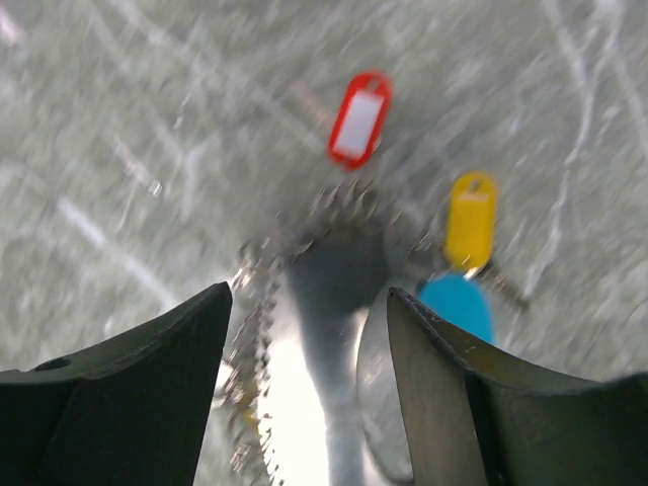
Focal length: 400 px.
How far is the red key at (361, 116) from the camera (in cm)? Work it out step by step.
Real span ~ 4.9 cm
Edges: (344, 167), (376, 72)
Apparent span = sqrt((376 - 344)**2 + (167 - 72)**2) = 100 px
Depth = focal length * real span / apparent span = 400 * 4.9 / 100 = 19.6 cm
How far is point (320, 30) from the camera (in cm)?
19.4
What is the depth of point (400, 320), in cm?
12.1
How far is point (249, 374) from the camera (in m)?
0.208
